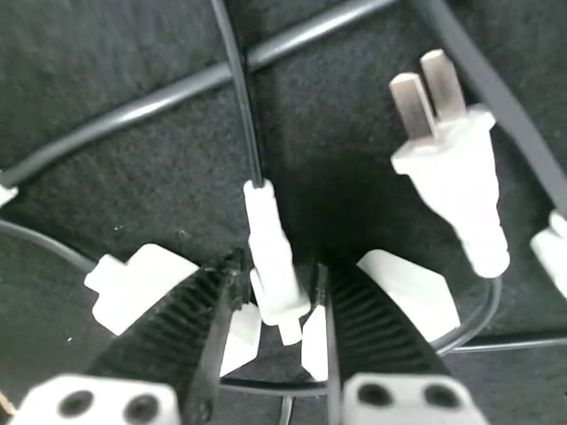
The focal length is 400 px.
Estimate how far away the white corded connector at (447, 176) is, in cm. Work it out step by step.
True size ≈ 1.9 cm
Edges: (421, 197), (491, 142)
Size in the image = √((491 − 421)² + (197 − 142)²) = 89 px
Depth = focal length × true size ÷ size in the image = 400 × 1.9 ÷ 89 = 8.5 cm
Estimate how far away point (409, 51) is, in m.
0.086
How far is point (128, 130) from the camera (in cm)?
10.2
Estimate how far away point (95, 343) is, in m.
0.165
